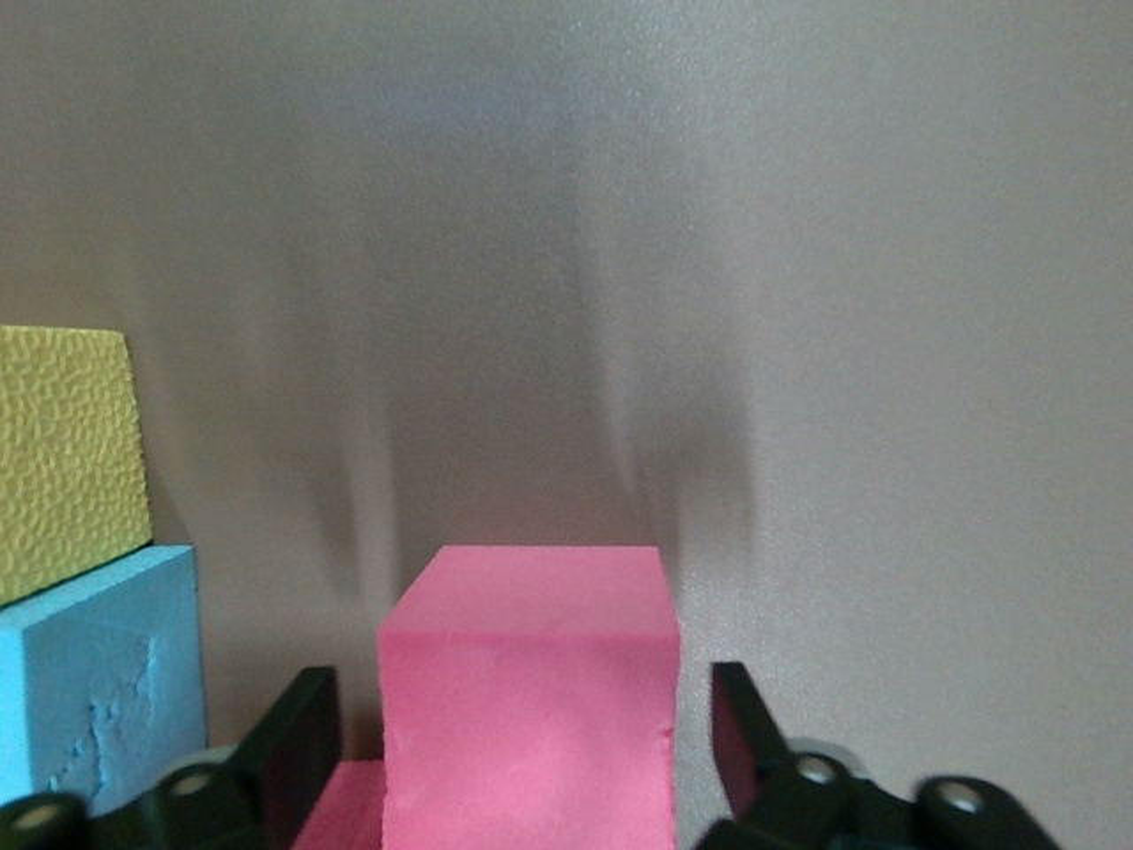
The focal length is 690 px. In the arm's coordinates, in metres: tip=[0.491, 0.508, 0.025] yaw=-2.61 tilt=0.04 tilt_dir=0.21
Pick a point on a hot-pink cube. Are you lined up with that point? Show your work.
Hot-pink cube: at (528, 680)
Going straight down, the gripper lands at: (525, 677)
Offset right in the picture ≈ 0.003 m
Offset up in the picture ≈ 0.015 m
Picture right, in the arm's axes = (cos(yaw), sin(yaw)) = (cos(-2.61), sin(-2.61)) = (-0.862, -0.507)
Picture up, in the arm's axes = (-sin(yaw), cos(yaw)) = (0.507, -0.862)
Move = offset right × picture right + offset up × picture up = 0.003 × (-0.862, -0.507) + 0.015 × (0.507, -0.862) = (0.005, -0.014) m
Target = tip + move = (0.491, 0.508) + (0.005, -0.014) = (0.496, 0.494) m
Length of the move = √(0.005² + (-0.014)²) = 0.015 m
Lined up (within 0.02 m)? 0.015 < 0.02, so yes
